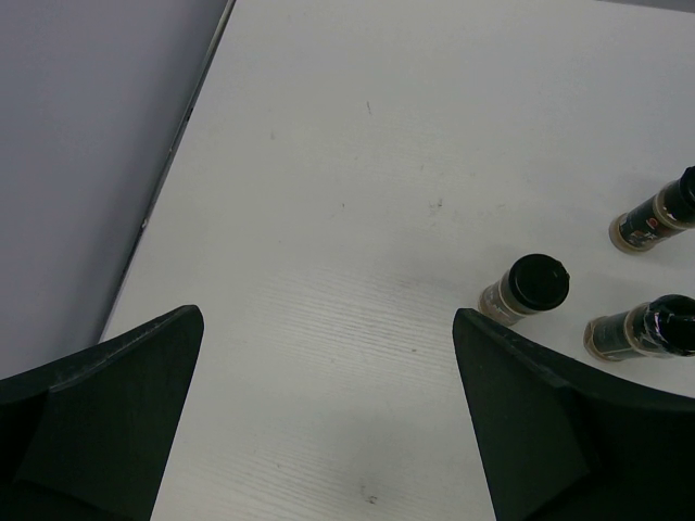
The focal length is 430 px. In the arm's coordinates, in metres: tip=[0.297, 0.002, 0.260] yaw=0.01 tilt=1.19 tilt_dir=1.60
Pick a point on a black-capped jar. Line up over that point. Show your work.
Black-capped jar: pixel (534, 287)
Where the gripper would land: (352, 369)
Offset right in the picture ≈ 0.128 m
Offset up in the picture ≈ 0.046 m
Picture right, in the arm's axes = (cos(yaw), sin(yaw)) = (cos(0.01), sin(0.01)) = (1.000, 0.010)
Picture up, in the arm's axes = (-sin(yaw), cos(yaw)) = (-0.010, 1.000)
Move = offset right * picture right + offset up * picture up = 0.128 * (1.000, 0.010) + 0.046 * (-0.010, 1.000) = (0.128, 0.047) m
Goal = tip + move = (0.297, 0.002) + (0.128, 0.047) = (0.425, 0.049) m
Length of the move = sqrt(0.128^2 + 0.047^2) = 0.136 m
Lined up already (within 0.02 m)? 0.136 >= 0.02, so no
